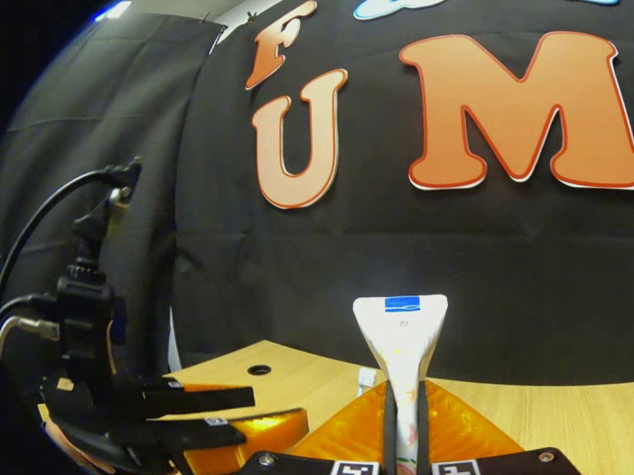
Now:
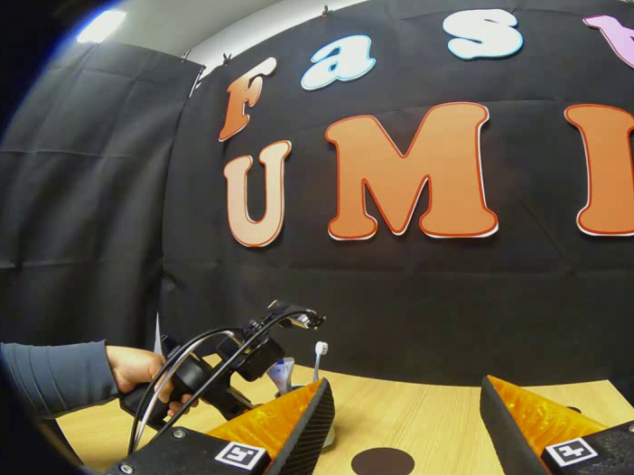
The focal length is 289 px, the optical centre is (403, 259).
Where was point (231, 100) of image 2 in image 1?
[260, 46]
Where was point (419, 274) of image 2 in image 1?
[549, 239]
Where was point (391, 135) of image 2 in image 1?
[498, 57]
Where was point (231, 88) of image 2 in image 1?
[260, 37]
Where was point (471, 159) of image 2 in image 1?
[611, 93]
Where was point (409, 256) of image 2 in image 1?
[531, 214]
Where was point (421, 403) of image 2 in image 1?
[536, 417]
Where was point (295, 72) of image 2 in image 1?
[343, 9]
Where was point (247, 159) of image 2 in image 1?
[284, 100]
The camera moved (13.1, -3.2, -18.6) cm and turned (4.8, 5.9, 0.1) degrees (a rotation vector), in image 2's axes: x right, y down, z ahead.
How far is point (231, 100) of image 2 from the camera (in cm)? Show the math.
In image 1: (260, 46)
Lens distortion: too large to triangulate
Estimated depth ≈ 74.7 cm
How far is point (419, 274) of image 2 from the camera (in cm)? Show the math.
In image 1: (549, 239)
Lens distortion: too large to triangulate
Estimated depth ≈ 56.9 cm
